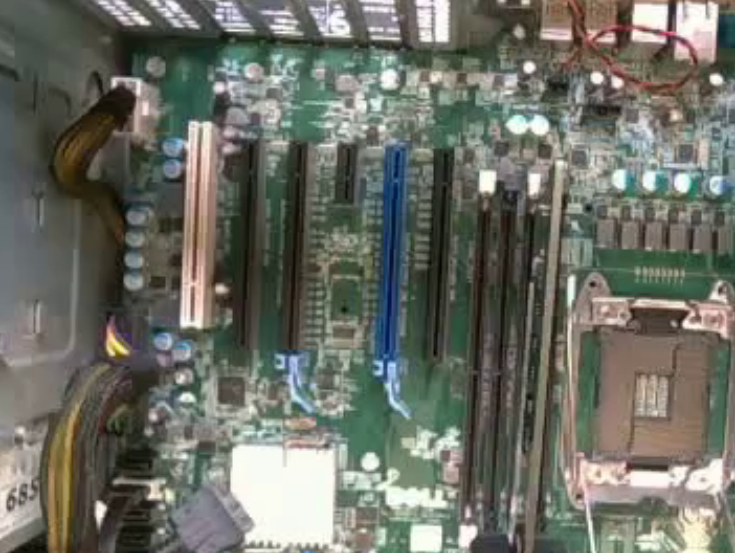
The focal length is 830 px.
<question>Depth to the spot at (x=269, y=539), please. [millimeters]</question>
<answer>Looks like 351 mm.</answer>
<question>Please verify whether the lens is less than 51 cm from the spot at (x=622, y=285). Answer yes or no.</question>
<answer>yes</answer>
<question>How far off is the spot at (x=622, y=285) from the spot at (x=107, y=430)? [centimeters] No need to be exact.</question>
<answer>It's about 22 cm.</answer>
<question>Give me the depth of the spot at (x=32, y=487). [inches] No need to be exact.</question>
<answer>I'd say 12 in.</answer>
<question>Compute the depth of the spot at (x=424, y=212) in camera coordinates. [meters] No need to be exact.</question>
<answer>Approximately 0.35 m.</answer>
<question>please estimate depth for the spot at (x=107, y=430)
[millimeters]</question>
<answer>Its depth is about 336 mm.</answer>
